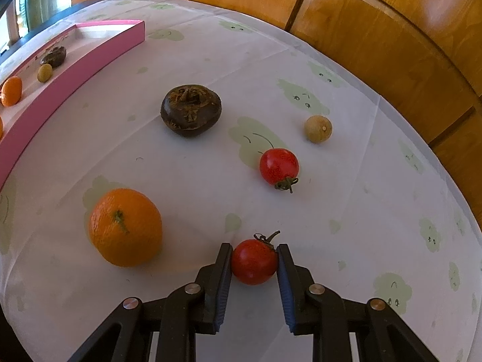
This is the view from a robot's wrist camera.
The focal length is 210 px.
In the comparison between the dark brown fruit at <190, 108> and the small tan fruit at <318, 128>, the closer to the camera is the dark brown fruit.
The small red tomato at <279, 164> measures 1.1 inches across.
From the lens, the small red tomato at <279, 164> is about 5.4 inches away.
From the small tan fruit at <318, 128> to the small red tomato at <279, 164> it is 2.5 inches.
